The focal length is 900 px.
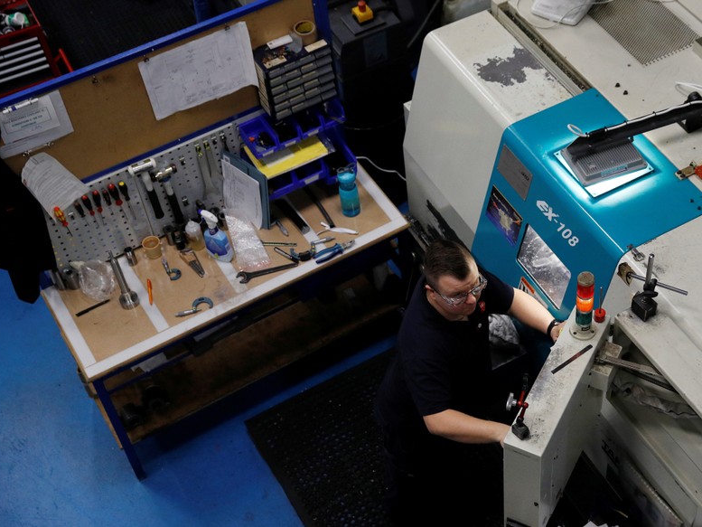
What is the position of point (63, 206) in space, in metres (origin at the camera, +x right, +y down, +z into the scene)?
(-1.02, -0.20, 3.20)

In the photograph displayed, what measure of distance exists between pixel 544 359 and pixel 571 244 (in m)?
0.61

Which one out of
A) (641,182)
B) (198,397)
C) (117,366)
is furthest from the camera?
(198,397)

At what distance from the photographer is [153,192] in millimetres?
3417

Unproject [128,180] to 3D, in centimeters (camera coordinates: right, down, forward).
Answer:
(-83, -31, 338)

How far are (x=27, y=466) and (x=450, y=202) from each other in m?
2.06

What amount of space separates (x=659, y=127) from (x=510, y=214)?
0.55 metres

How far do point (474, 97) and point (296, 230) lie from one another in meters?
0.95

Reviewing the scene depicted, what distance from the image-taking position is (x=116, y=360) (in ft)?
10.7

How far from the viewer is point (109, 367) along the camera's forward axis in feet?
10.7

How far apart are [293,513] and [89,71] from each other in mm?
1815

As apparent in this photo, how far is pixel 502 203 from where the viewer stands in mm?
3035

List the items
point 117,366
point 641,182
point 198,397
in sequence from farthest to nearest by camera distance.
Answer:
point 198,397 → point 117,366 → point 641,182

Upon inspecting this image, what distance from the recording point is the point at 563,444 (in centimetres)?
233

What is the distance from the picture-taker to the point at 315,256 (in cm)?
349

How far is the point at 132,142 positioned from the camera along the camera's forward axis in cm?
329

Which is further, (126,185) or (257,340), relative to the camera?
(257,340)

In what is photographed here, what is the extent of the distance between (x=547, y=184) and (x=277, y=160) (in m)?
1.15

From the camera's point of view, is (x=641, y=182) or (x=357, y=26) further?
(x=357, y=26)

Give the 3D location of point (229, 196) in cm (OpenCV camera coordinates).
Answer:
(-49, -27, 361)

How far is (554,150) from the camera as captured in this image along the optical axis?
2839 millimetres

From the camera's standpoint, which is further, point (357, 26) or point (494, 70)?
point (357, 26)

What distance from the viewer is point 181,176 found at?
349 centimetres
